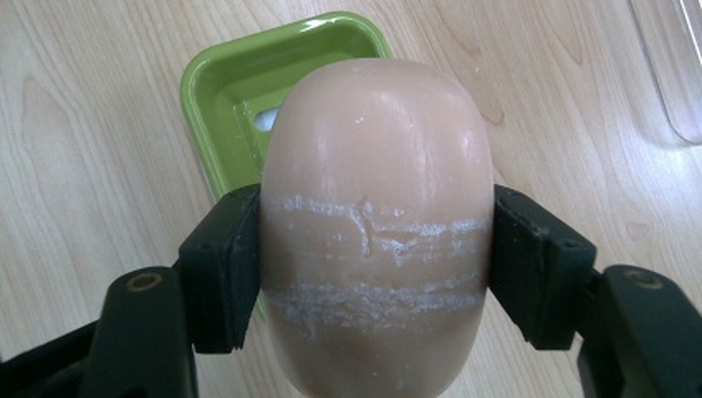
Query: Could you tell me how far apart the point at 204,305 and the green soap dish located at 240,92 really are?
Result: 12.6 cm
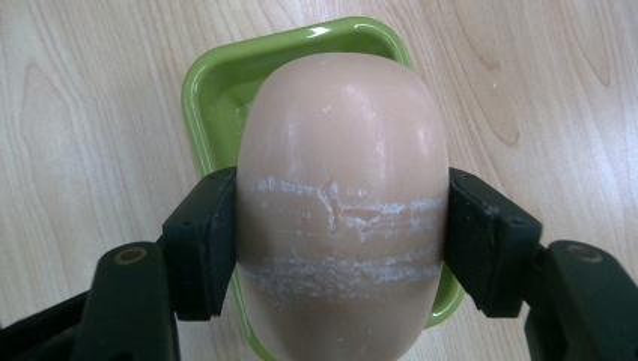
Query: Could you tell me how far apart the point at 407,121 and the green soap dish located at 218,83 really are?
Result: 8.6 cm
